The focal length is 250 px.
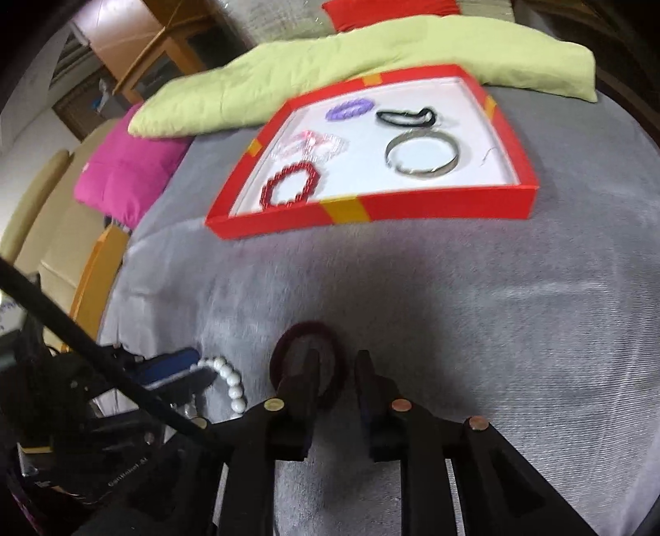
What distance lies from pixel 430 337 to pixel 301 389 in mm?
73

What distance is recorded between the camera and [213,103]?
12.14 inches

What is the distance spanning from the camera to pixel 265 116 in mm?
332

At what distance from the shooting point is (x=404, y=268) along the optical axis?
147 millimetres

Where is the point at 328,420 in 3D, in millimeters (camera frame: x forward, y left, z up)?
(124, 3, -70)

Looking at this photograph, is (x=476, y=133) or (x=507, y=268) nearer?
(x=507, y=268)

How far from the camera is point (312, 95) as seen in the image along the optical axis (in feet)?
0.969

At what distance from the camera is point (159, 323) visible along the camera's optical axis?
22.0 centimetres

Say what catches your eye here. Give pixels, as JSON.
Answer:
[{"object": "dark red hair tie", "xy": [307, 363]}]

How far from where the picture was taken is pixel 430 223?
15.3 cm

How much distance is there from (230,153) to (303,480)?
0.435m

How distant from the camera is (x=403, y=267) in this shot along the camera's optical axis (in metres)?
0.147

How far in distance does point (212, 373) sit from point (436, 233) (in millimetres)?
182

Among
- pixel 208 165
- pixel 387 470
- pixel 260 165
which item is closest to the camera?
pixel 387 470

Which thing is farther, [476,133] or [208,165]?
[208,165]

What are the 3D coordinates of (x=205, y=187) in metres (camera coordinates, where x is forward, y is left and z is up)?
(0.321, 0.194, 0.155)

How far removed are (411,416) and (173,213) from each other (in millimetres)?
414

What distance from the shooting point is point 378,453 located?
69 mm
